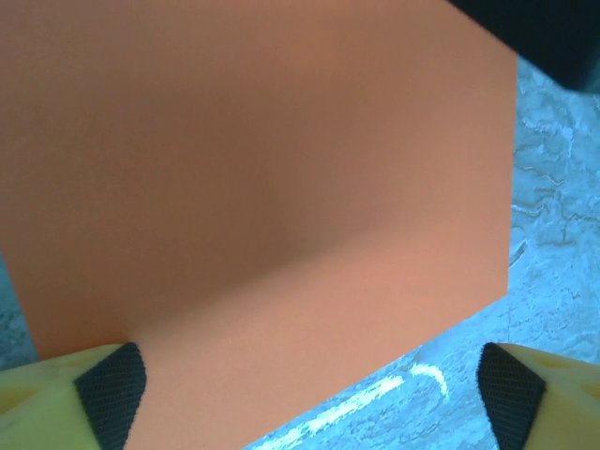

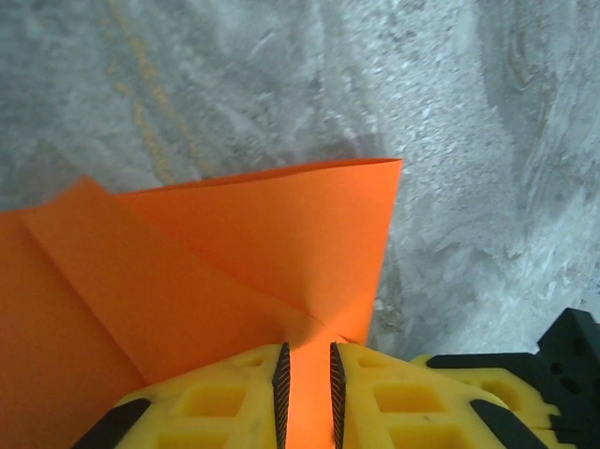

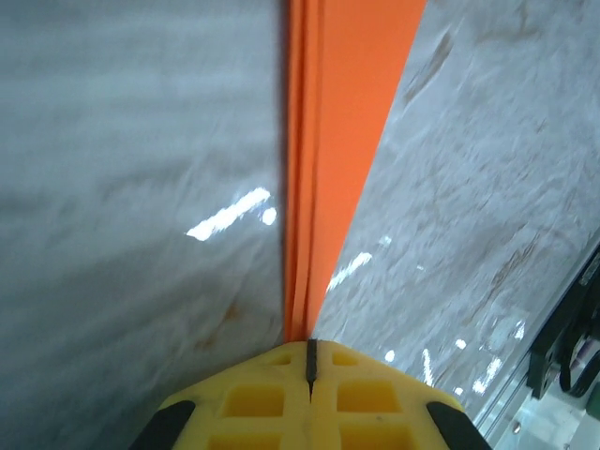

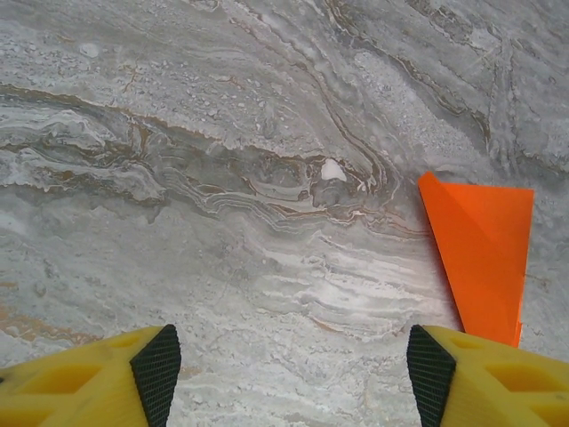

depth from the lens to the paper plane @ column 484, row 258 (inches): 10
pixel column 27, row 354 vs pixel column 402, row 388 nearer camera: pixel column 27, row 354
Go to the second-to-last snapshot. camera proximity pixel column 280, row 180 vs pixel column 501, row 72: pixel column 280, row 180
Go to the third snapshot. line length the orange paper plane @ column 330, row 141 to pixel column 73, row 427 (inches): 3
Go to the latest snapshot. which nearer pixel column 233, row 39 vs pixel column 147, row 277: pixel column 147, row 277
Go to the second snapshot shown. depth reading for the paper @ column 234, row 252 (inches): 3
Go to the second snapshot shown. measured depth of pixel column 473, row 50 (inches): 4
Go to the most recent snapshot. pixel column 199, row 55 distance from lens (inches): 10
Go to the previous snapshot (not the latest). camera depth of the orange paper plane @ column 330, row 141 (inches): 3
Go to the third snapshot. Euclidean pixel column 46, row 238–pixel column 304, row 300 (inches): 2
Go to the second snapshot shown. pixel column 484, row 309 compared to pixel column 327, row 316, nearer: pixel column 327, row 316
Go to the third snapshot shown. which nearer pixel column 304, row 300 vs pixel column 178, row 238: pixel column 178, row 238
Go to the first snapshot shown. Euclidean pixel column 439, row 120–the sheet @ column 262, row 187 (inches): 3
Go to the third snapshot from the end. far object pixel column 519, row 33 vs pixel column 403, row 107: pixel column 519, row 33
